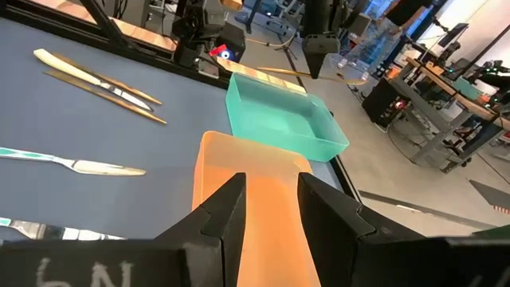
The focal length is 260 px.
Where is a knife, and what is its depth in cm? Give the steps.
Location: (52, 60)
Endpoints: (34, 51), (150, 111)
Span in pixels = √((150 - 34)² + (111 - 51)²) = 131 px
Physical span ≈ 21.8 cm
Distance = focal length · physical span / span in pixels = 260 · 21.8 / 131 = 43.3 cm
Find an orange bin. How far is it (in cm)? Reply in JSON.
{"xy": [276, 261], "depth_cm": 35.0}
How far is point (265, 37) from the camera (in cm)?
421.9
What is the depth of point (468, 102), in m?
2.54
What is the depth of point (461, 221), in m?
2.42
